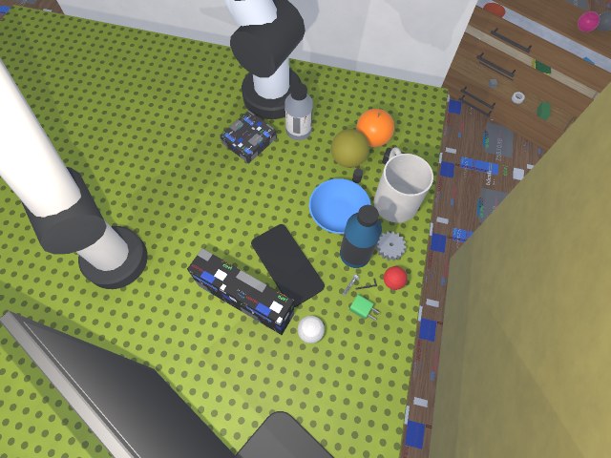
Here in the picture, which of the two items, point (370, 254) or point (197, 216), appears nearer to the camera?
point (370, 254)

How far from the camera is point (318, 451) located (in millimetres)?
621

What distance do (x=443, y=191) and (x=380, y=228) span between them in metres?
1.28

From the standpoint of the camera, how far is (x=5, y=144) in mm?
414

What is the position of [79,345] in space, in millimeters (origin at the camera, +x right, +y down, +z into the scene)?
(-189, 98, 358)

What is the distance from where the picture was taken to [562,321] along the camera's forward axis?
807 mm

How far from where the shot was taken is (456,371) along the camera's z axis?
1327mm

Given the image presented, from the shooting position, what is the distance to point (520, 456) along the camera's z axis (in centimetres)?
84.6

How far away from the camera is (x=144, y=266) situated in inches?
29.06

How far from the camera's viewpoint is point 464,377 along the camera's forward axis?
49.24 inches

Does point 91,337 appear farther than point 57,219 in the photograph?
Yes

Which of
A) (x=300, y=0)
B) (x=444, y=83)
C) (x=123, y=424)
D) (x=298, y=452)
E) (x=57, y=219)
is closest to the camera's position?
(x=123, y=424)

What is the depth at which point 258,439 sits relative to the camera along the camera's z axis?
626 mm

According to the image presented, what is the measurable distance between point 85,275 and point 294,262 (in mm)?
345

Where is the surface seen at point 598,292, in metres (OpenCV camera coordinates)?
(0.493, 0.107, 0.721)

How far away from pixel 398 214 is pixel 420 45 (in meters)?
0.49

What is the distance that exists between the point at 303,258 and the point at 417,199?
218 mm
